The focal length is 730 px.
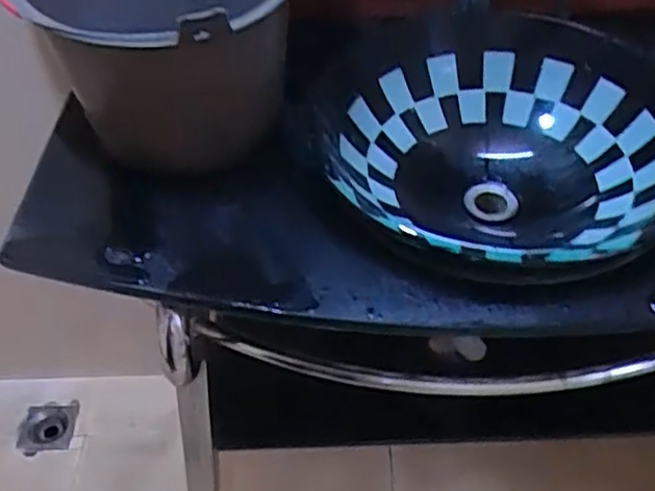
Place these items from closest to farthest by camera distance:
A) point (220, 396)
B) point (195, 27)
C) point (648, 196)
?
point (195, 27) < point (648, 196) < point (220, 396)

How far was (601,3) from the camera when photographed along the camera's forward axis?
0.950 metres

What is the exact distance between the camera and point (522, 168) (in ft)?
2.881

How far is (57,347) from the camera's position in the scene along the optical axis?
5.220ft

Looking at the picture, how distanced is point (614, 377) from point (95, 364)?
1.182 m

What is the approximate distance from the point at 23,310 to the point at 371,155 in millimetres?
984

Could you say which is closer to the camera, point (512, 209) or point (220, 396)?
point (512, 209)

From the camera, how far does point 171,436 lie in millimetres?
1448

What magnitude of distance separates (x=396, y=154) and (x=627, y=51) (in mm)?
293

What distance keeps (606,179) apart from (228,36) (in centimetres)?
44.3

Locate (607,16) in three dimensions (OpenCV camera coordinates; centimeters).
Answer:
(36.9, -30.2, 95.8)

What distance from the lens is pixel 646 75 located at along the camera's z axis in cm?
83.1

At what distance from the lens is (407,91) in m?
0.898

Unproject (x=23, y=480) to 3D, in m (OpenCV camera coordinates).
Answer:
(-0.597, 0.463, 1.453)

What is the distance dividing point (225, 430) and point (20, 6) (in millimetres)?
593

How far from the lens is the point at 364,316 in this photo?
0.636m

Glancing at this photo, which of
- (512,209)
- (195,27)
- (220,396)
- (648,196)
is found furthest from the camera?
(220,396)

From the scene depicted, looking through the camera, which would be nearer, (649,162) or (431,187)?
(649,162)

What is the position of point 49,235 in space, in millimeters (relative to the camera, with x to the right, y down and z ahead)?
(-270, -9, 731)

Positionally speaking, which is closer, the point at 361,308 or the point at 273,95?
the point at 361,308

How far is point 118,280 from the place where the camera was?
2.276ft

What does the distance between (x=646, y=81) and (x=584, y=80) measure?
69 mm

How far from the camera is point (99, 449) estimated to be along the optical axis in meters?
1.510
